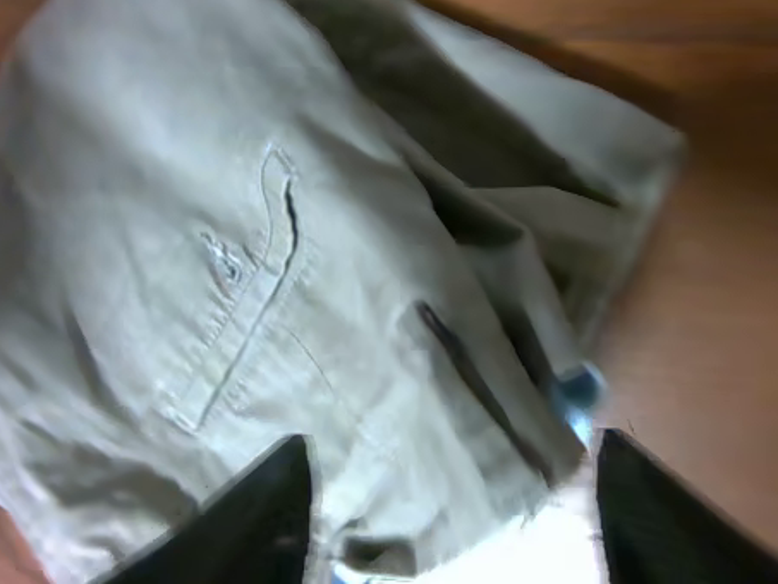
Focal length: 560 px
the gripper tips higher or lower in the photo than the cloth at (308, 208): lower
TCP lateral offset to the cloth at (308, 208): 0.05 metres left
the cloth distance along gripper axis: 0.10 metres
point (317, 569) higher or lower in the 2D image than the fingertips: lower
